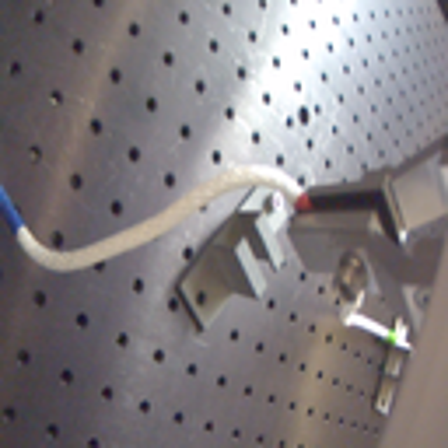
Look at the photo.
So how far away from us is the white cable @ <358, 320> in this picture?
Approx. 32.0 centimeters
